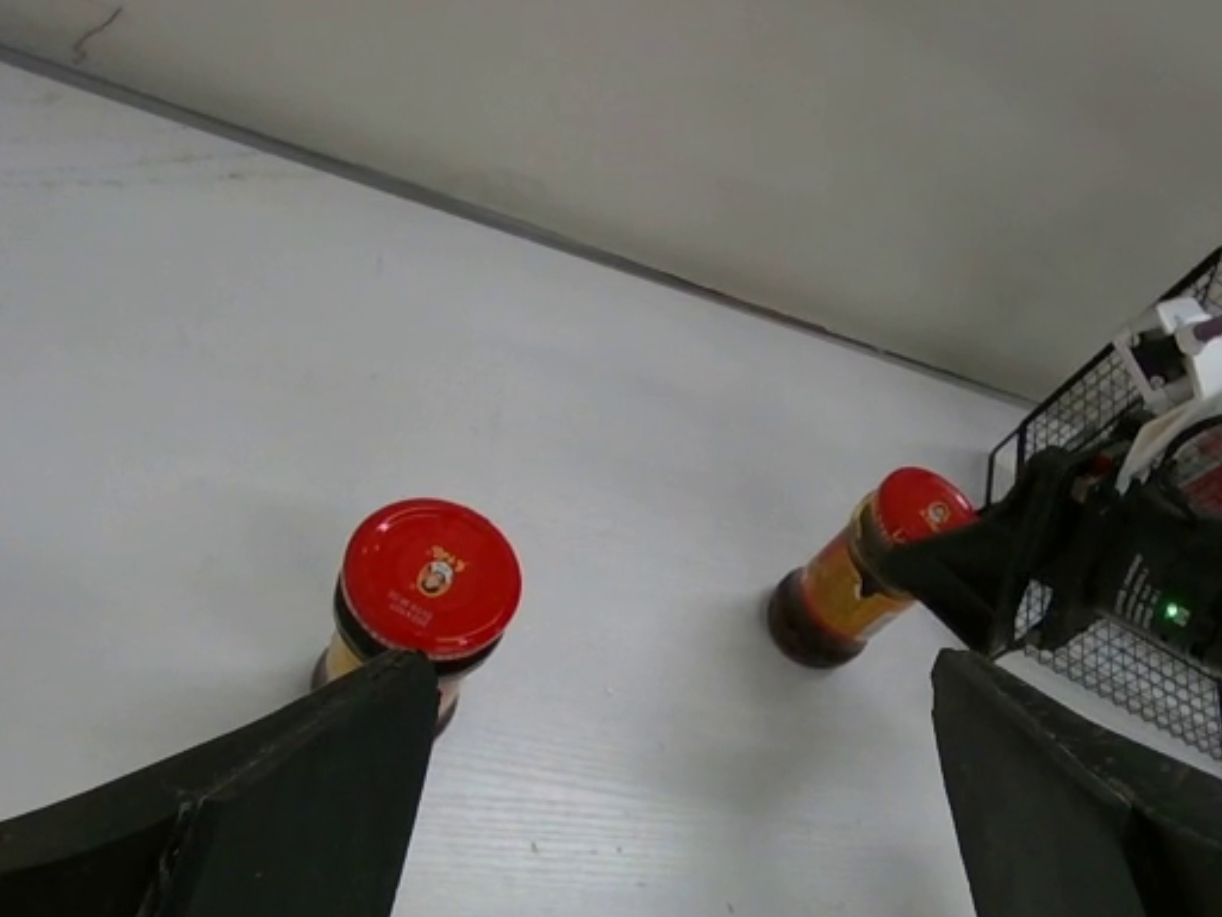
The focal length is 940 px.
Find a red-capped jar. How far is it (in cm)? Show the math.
Pixel: (429, 582)
Opposite edges: (338, 576), (501, 638)
Apparent size = sqrt((501 - 338)**2 + (638 - 576)**2) = 174 px
Physical size ~ 6.1 cm
Distance = focal length * physical size / apparent size = 940 * 6.1 / 174 = 33.0 cm
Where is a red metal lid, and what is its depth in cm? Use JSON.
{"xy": [920, 506], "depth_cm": 48.2}
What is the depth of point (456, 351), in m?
0.569
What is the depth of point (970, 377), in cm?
83.9
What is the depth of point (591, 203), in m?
0.653
